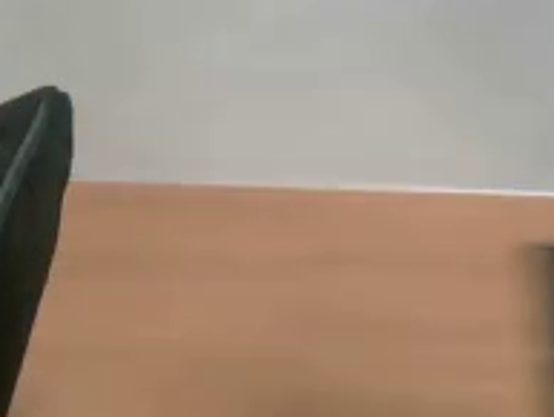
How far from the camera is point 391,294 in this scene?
0.734 meters

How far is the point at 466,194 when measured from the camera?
0.815 m

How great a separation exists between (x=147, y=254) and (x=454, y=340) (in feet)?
0.867

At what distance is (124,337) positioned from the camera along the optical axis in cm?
71.4

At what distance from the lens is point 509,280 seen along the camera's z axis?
2.412ft

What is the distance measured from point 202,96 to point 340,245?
17.0 centimetres

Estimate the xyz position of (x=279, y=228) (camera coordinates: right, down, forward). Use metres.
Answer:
(0.004, 0.016, 0.803)

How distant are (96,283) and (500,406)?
331 mm

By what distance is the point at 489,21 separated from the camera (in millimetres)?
704

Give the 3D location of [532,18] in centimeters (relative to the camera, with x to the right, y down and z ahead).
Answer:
(19.6, -14.5, 69.6)

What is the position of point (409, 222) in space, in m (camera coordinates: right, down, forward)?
(0.114, 0.012, 0.801)

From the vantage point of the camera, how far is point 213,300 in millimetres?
742

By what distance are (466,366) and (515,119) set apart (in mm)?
216

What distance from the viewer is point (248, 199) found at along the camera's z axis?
84.0cm

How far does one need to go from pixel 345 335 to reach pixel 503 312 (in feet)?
0.398

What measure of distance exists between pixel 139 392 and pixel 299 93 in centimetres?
26.9

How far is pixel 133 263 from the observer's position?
0.783 metres

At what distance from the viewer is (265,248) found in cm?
78.4
